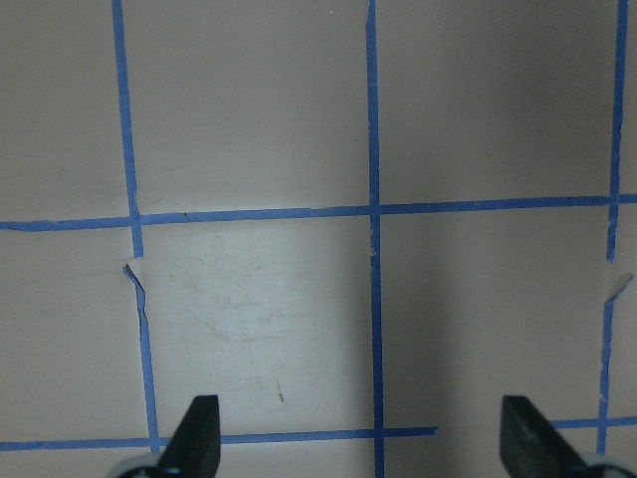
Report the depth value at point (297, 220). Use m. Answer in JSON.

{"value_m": 0.46}

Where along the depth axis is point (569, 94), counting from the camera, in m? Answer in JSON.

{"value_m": 0.45}

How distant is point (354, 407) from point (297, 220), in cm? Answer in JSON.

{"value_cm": 21}

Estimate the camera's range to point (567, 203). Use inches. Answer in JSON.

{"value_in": 18}

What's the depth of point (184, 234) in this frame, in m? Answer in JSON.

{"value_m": 0.46}

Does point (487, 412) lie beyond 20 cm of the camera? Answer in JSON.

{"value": true}

